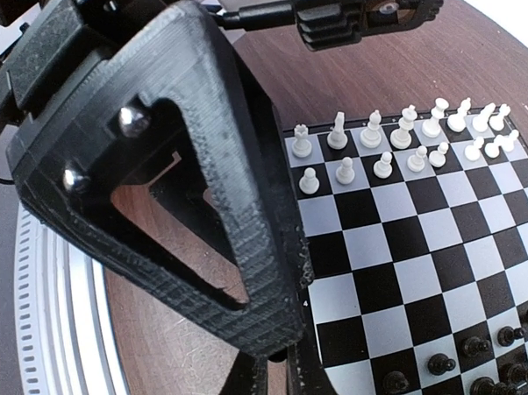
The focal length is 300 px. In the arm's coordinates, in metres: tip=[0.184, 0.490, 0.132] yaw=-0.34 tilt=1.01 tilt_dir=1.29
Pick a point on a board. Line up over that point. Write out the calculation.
Board: pixel (430, 258)
Spot straight below the gripper: (277, 341)
Gap right in the picture ~ 0.106 m
Gap up in the picture ~ 0.054 m
Picture right, in the arm's axes = (cos(yaw), sin(yaw)) = (cos(-0.34), sin(-0.34)) = (0.943, -0.333)
Picture up, in the arm's axes = (-sin(yaw), cos(yaw)) = (0.333, 0.943)
Move = gap right * picture right + gap up * picture up = 0.106 * (0.943, -0.333) + 0.054 * (0.333, 0.943) = (0.118, 0.016) m
Target = tip + move = (0.184, 0.490) + (0.118, 0.016) = (0.302, 0.506) m
Length of the move = sqrt(0.118**2 + 0.016**2) = 0.119 m
Already lined up (within 0.02 m)? 0.119 >= 0.02, so no
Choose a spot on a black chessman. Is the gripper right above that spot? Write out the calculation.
Black chessman: pixel (439, 363)
Spot straight below the gripper: (277, 341)
Gap right in the picture ~ 0.098 m
Gap up in the picture ~ -0.024 m
Picture right, in the arm's axes = (cos(yaw), sin(yaw)) = (cos(-0.34), sin(-0.34)) = (0.943, -0.333)
Picture up, in the arm's axes = (-sin(yaw), cos(yaw)) = (0.333, 0.943)
Move = gap right * picture right + gap up * picture up = 0.098 * (0.943, -0.333) + (-0.024) * (0.333, 0.943) = (0.084, -0.055) m
Target = tip + move = (0.184, 0.490) + (0.084, -0.055) = (0.268, 0.435) m
Length of the move = sqrt(0.084**2 + (-0.055)**2) = 0.100 m
Lined up (within 0.02 m)? 0.100 >= 0.02, so no
